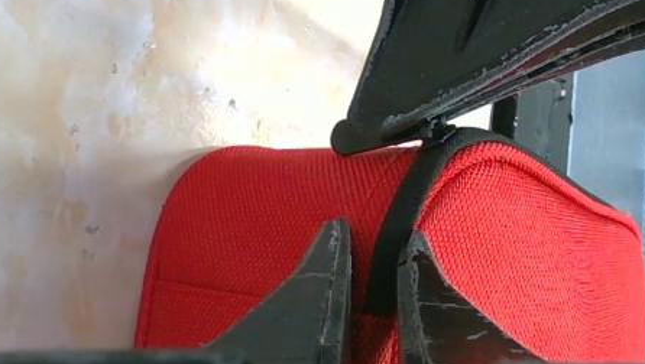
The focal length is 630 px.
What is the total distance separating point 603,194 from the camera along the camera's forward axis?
63.5cm

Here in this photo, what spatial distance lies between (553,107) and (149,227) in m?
0.387

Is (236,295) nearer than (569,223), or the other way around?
(236,295)

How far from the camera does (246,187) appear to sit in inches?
7.17

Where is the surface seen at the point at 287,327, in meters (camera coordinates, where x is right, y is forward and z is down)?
(-0.005, 0.087, 0.020)

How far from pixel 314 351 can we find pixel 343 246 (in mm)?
51

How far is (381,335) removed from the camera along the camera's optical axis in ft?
0.427

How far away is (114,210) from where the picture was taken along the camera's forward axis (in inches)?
7.36

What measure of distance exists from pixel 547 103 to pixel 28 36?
409mm

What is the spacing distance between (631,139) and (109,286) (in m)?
0.723

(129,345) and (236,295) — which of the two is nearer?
(236,295)

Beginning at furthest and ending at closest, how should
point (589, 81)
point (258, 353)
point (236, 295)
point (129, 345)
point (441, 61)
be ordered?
point (589, 81)
point (129, 345)
point (236, 295)
point (441, 61)
point (258, 353)

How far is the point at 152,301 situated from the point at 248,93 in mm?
81

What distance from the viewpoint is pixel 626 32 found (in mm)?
138

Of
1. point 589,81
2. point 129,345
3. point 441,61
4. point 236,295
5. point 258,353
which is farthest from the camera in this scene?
point 589,81

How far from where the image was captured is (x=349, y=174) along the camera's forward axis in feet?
0.533

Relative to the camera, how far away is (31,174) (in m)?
0.167

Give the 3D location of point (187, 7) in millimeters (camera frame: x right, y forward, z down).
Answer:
(-44, 206, -57)

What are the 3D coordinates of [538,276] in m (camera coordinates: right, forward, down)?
(0.068, 0.191, 0.030)

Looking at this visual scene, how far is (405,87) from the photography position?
157mm

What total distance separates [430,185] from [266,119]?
104mm

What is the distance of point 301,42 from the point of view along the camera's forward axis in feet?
0.830

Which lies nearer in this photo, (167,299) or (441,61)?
(441,61)
